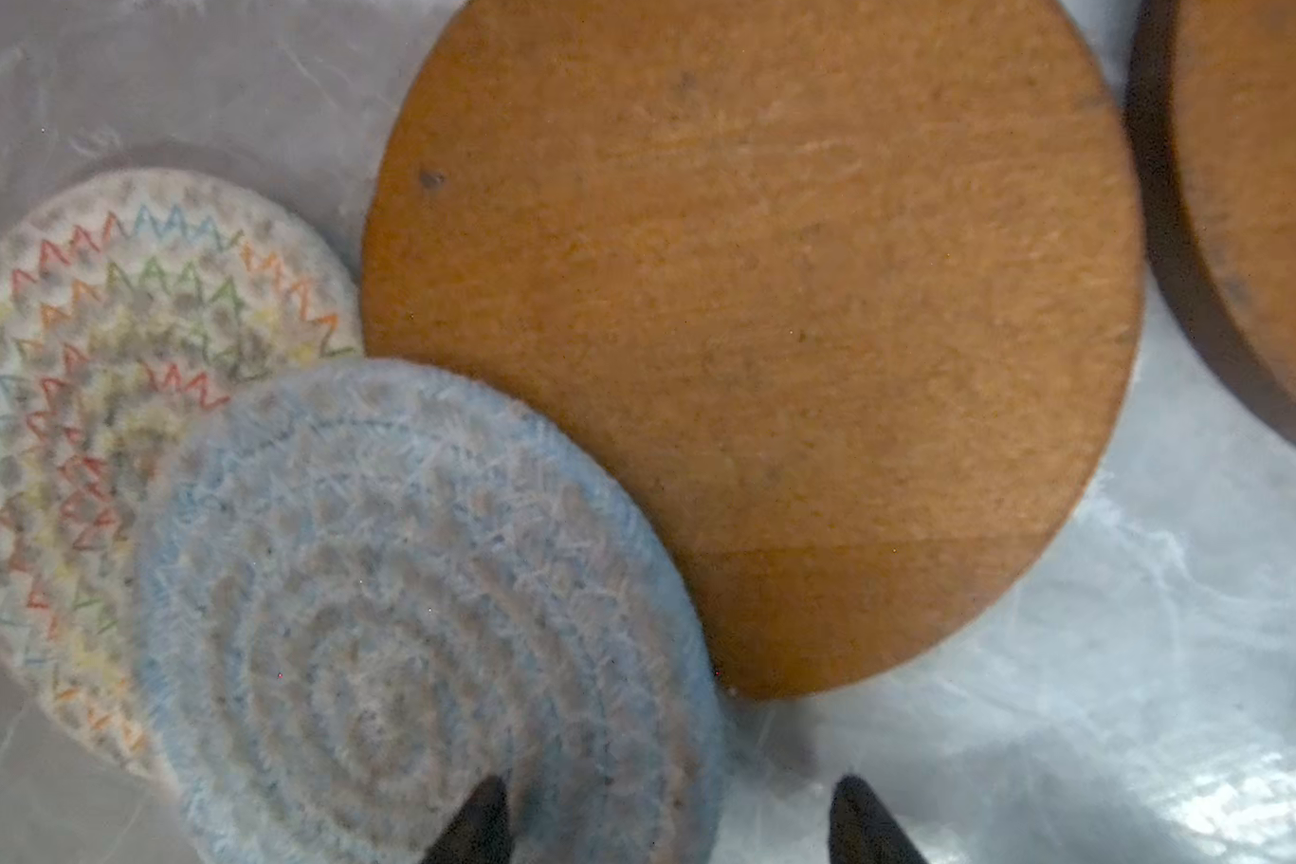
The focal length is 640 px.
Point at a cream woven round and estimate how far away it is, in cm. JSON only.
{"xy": [159, 287], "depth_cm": 11.4}
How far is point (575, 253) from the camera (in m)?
0.093
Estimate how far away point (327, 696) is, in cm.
10.5
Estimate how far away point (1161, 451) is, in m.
0.091
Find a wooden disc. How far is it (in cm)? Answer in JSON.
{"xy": [754, 212], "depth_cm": 8.7}
